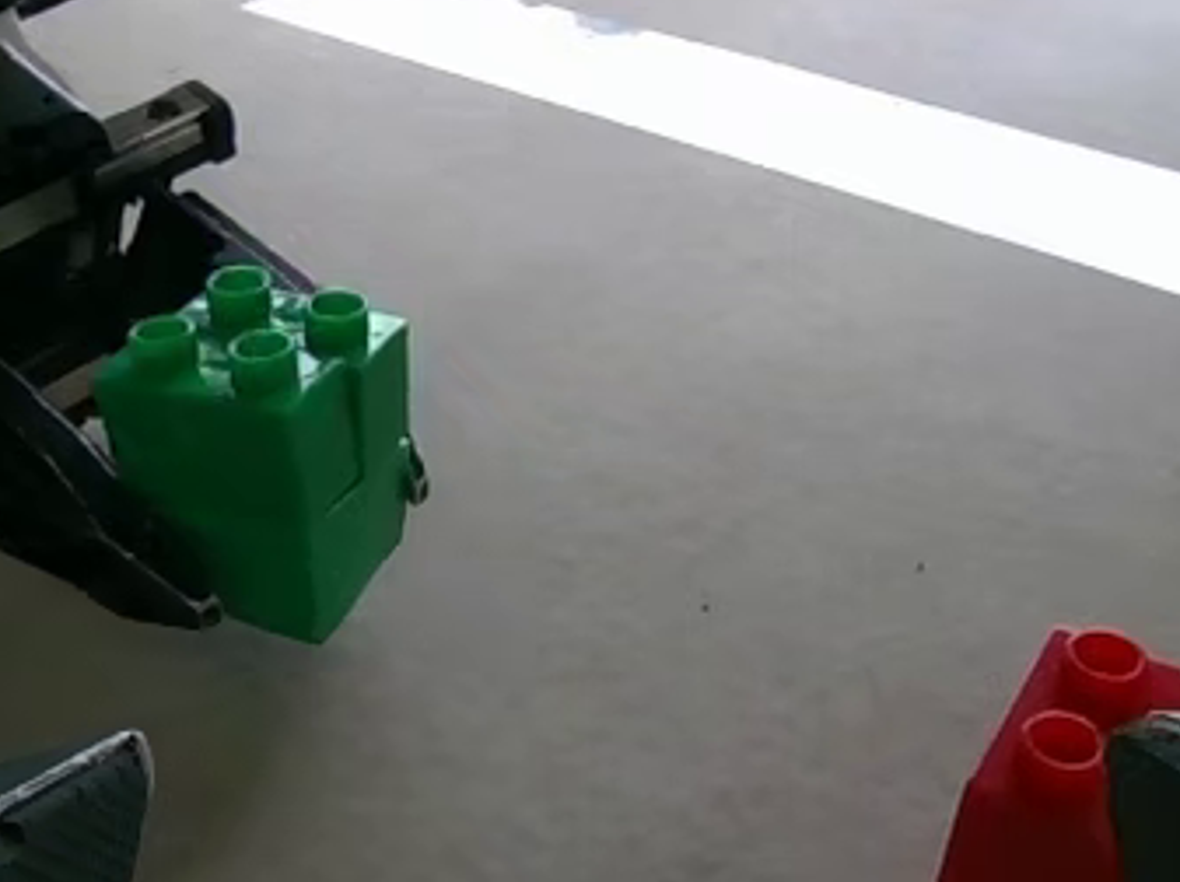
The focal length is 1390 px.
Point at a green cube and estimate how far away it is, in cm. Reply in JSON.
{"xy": [260, 404], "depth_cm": 18.4}
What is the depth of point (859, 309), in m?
0.292
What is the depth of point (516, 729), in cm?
20.7
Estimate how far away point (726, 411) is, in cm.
26.6
